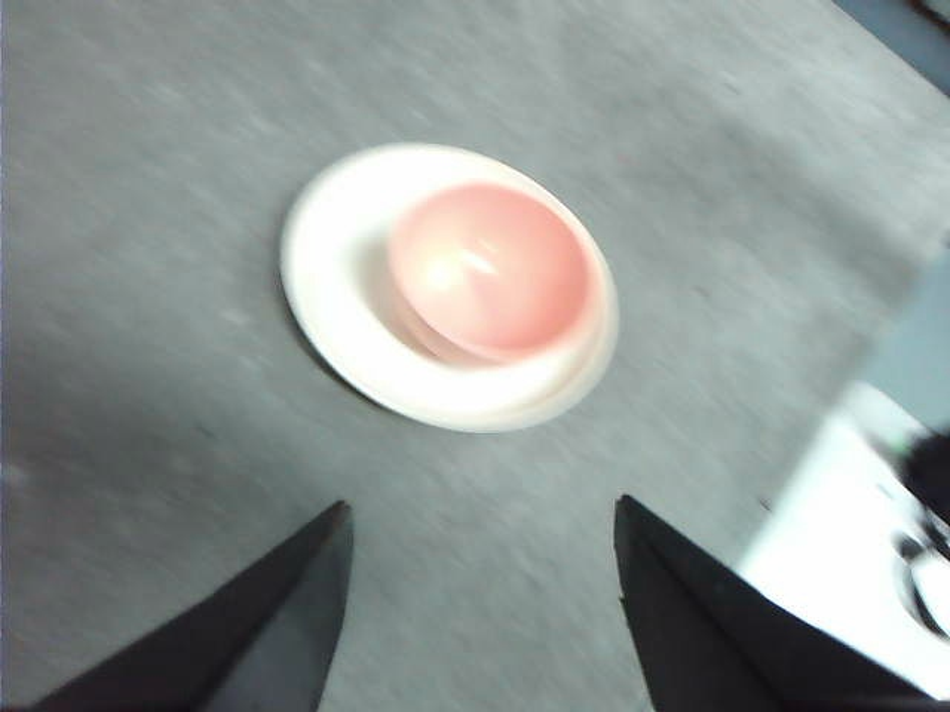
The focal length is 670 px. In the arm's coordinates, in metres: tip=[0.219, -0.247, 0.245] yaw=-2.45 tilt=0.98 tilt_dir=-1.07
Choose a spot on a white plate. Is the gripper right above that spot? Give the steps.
White plate: at (337, 285)
Going straight down, the gripper lands at: (354, 695)
Error right in the picture: about -0.035 m
Error up in the picture: about 0.211 m
Picture right, in the arm's axes = (cos(yaw), sin(yaw)) = (cos(-2.45), sin(-2.45)) = (-0.770, -0.638)
Picture up, in the arm's axes = (-sin(yaw), cos(yaw)) = (0.638, -0.770)
Move = error right * picture right + error up * picture up = -0.035 * (-0.770, -0.638) + 0.211 * (0.638, -0.770) = (0.162, -0.140) m
Goal = tip + move = (0.219, -0.247) + (0.162, -0.140) = (0.381, -0.387) m
Distance to move = sqrt(0.162^2 + (-0.140)^2) = 0.214 m
Lined up (within 0.02 m)? 0.214 >= 0.02, so no
